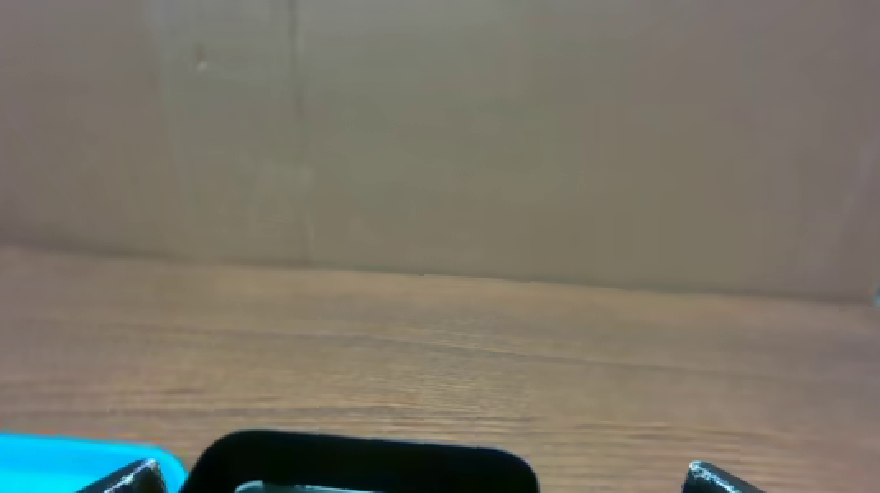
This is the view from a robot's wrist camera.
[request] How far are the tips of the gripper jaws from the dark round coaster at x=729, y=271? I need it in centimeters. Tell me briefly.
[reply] I can't see the dark round coaster here.
[request] How much space is there between your fingertips and the glossy black tray at x=359, y=469? I need it in centimeters. Tell me briefly.
[reply] 23.5cm, roughly.
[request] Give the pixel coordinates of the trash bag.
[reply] I can't spot any trash bag.
